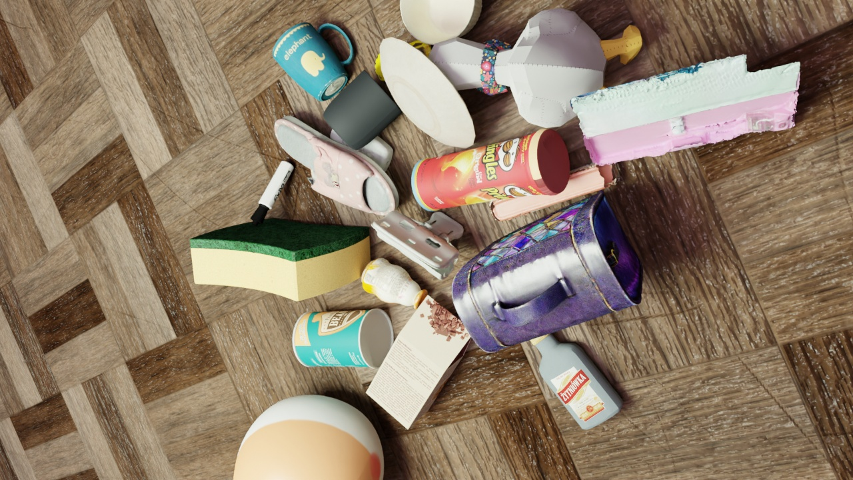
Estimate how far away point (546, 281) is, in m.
0.719
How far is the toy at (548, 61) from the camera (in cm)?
76.9
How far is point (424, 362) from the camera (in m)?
0.970
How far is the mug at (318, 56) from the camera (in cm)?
97.8
